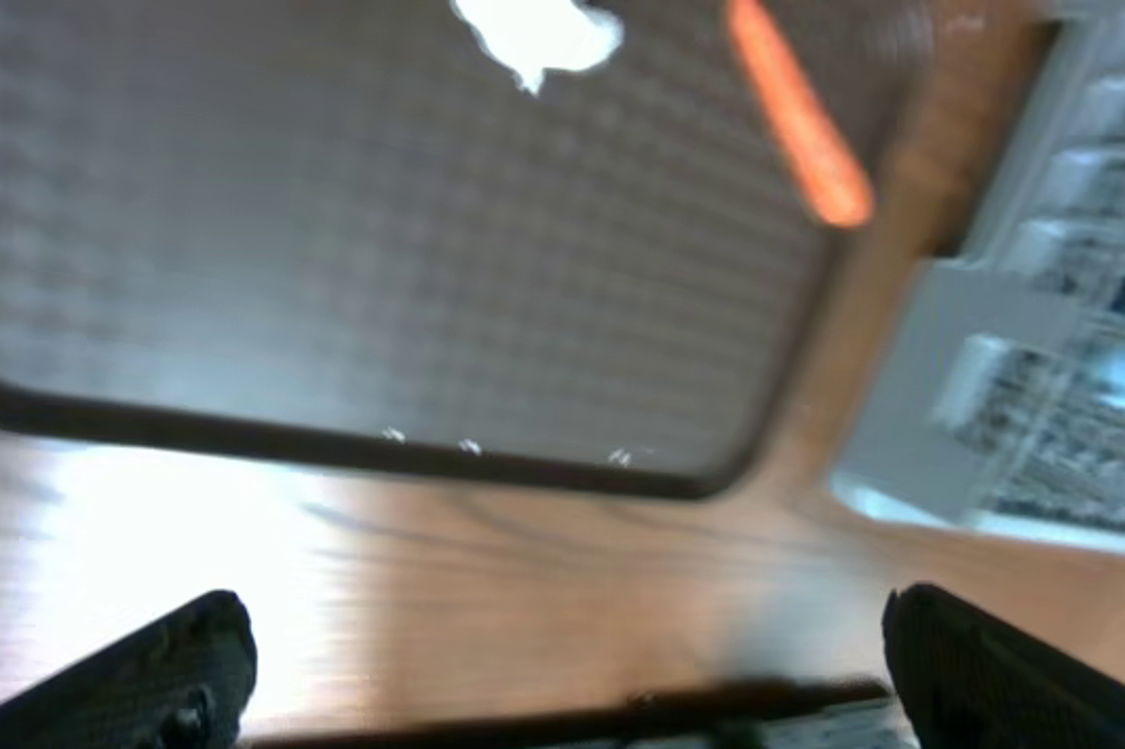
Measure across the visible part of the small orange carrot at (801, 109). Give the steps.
Actual span ~ 2.5 cm
Endpoints: (771, 124), (818, 101)
Span in the image = sqrt((818 - 771)**2 + (124 - 101)**2) = 52 px
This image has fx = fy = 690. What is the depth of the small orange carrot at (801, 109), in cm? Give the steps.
Distance from the camera = focal length * actual span / span in the image = 690 * 2.5 / 52 = 33.2 cm
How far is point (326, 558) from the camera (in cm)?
33.3
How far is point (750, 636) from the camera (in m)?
0.50
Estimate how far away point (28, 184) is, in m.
0.23
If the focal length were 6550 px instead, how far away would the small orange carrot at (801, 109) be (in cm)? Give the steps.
Distance from the camera = focal length * actual span / span in the image = 6550 * 2.5 / 52 = 314.9 cm
